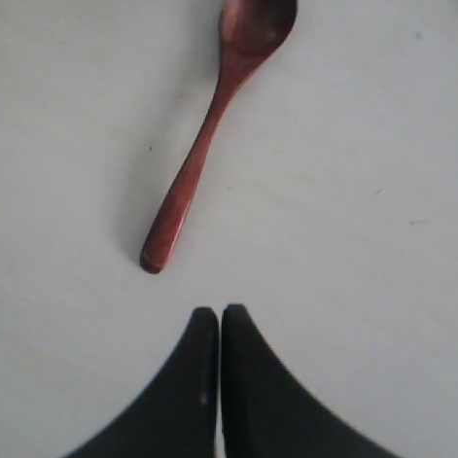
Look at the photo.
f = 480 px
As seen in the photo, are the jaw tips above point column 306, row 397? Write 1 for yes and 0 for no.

1

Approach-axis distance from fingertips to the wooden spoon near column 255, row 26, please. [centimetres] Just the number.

18.4

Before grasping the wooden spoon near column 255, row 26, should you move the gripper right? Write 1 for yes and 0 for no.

1

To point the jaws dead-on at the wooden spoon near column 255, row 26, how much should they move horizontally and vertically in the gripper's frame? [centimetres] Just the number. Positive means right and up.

[2.2, 7.5]

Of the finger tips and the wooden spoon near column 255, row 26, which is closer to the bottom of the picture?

the finger tips

